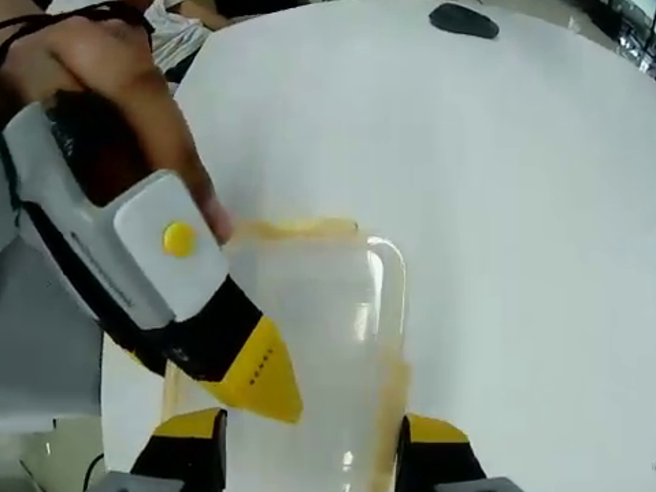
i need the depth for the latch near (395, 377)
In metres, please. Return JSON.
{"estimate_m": 0.170}
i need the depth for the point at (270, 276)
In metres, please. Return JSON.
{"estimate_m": 0.211}
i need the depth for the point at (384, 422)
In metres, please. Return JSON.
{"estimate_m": 0.160}
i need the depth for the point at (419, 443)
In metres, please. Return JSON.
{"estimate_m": 0.074}
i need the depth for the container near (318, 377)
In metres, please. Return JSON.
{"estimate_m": 0.178}
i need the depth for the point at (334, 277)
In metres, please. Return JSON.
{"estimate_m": 0.202}
